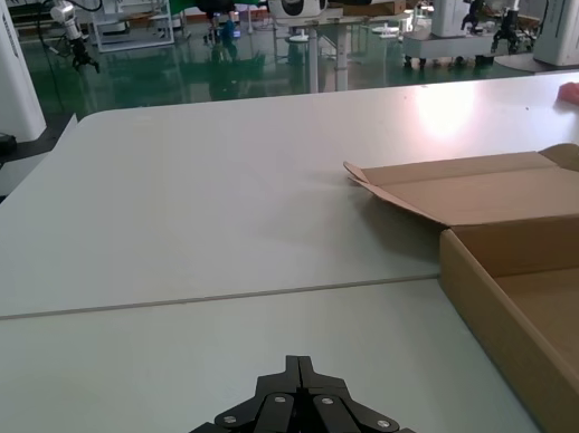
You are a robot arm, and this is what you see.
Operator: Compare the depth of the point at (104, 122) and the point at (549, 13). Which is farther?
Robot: point at (549, 13)
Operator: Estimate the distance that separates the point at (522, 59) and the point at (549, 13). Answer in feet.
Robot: 1.9
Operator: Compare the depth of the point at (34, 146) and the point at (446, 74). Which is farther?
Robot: point at (446, 74)
